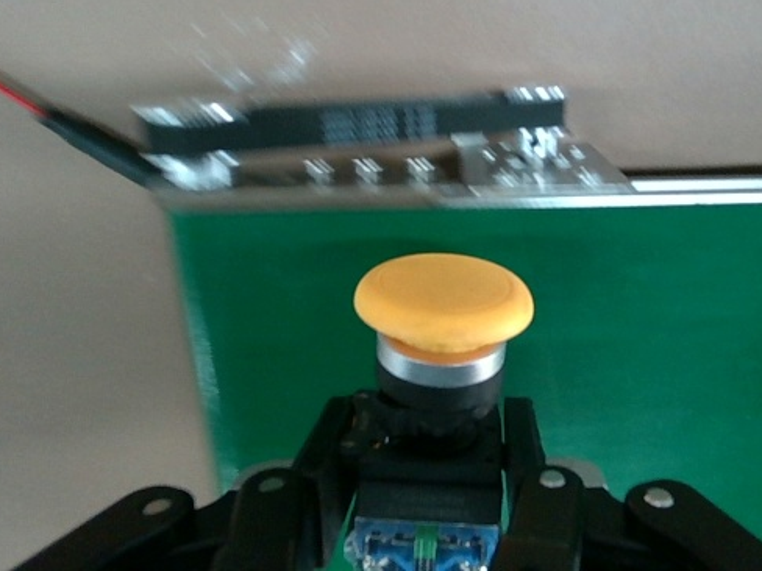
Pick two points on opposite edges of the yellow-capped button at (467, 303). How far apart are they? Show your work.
Physical size ≈ 4.0 cm
Endpoints: (355, 303), (533, 303)
Apparent size = 533 − 355 = 178 px
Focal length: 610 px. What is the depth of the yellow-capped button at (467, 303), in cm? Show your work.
Depth = focal length × physical size ÷ apparent size = 610 × 4.0 ÷ 178 = 13.7 cm
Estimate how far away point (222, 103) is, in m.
0.225
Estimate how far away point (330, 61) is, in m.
0.222
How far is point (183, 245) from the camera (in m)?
0.171
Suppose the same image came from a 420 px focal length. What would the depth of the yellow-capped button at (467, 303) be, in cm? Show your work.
Depth = focal length × physical size ÷ apparent size = 420 × 4.0 ÷ 178 = 9.4 cm
